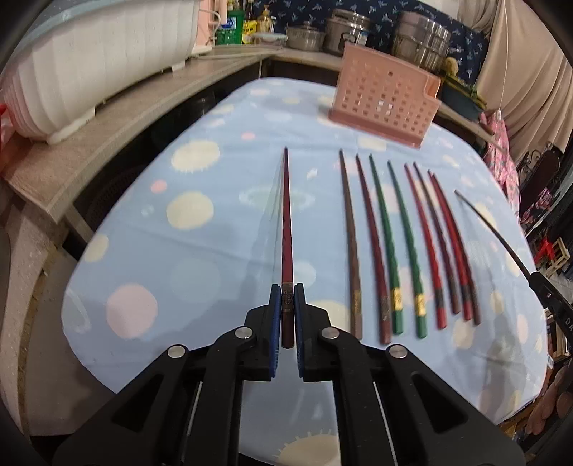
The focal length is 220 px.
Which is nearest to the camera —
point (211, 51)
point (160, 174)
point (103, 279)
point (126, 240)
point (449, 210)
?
point (103, 279)

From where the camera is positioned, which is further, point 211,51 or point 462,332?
point 211,51

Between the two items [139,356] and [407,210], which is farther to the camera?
[407,210]

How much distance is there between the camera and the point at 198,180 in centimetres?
22.0

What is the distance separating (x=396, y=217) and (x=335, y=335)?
0.629 ft

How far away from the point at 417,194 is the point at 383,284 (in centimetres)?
15.1

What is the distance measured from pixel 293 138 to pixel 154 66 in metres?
0.29

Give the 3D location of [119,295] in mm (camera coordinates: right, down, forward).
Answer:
(-138, 52, 137)

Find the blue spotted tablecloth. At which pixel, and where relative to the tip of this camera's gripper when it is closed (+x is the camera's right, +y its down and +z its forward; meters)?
(201, 272), offset (-0.068, -0.003, 0.031)

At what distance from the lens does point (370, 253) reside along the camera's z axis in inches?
7.51

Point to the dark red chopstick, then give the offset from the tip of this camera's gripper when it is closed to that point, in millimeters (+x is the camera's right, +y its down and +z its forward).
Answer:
(287,229), offset (0, -37, 41)

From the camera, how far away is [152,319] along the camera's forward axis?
0.435 ft

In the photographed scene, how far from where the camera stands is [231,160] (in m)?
0.24

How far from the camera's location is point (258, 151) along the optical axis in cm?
26.1

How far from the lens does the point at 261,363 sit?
0.200 feet

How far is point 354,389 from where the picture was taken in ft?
0.15

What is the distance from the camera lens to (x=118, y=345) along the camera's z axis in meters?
0.11

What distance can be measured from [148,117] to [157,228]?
14.3 centimetres

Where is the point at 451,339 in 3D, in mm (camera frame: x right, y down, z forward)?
(152, 99, 144)
